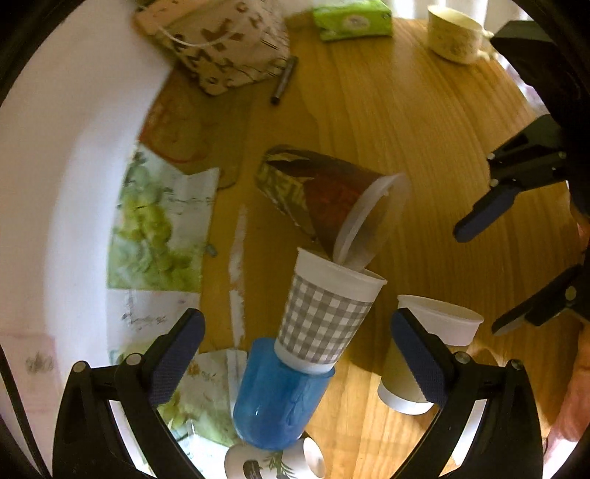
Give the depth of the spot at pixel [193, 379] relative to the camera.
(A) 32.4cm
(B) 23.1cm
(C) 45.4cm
B
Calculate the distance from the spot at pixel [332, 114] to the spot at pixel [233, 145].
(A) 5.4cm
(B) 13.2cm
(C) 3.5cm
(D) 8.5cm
B
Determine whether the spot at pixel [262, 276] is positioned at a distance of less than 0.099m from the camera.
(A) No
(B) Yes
A
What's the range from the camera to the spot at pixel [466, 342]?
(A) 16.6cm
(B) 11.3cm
B
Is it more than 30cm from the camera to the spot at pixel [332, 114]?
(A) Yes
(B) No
B
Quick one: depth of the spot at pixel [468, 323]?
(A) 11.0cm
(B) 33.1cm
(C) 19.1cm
A
